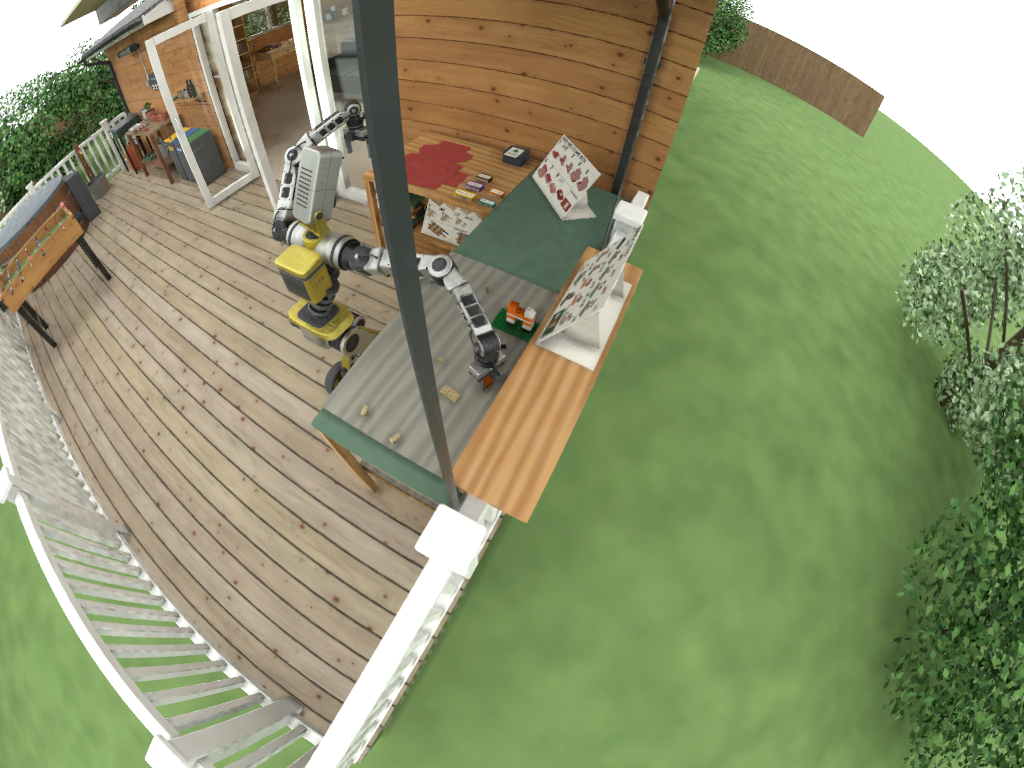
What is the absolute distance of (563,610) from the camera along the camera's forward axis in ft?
7.137

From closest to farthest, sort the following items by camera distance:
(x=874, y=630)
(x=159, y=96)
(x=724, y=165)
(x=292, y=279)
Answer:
(x=292, y=279) → (x=874, y=630) → (x=159, y=96) → (x=724, y=165)

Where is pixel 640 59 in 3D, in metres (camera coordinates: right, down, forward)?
(0.601, -1.518, 1.413)

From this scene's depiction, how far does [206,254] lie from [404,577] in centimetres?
319.2

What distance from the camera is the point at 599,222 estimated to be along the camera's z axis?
6.148 feet

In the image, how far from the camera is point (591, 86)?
1640 millimetres

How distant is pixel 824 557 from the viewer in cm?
235.5

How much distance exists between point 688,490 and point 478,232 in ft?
7.125

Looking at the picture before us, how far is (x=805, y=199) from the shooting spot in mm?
5153

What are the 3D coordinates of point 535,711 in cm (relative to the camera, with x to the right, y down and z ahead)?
(13.8, 191.8, 184.2)

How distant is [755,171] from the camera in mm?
5316

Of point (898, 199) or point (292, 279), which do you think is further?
point (898, 199)

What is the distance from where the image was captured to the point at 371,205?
2.161 meters

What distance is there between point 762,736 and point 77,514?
4465 mm

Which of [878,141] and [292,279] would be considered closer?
[292,279]

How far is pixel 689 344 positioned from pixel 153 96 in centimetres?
712.0

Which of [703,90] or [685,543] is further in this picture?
[703,90]

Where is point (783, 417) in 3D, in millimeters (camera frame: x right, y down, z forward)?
(2342, 289, 2966)

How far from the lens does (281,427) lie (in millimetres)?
2089

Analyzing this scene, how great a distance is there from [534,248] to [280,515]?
1.860m

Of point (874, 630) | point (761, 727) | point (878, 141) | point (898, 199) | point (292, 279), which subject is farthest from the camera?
point (878, 141)

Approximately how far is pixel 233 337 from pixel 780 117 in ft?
42.094

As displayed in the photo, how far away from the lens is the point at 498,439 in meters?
1.067
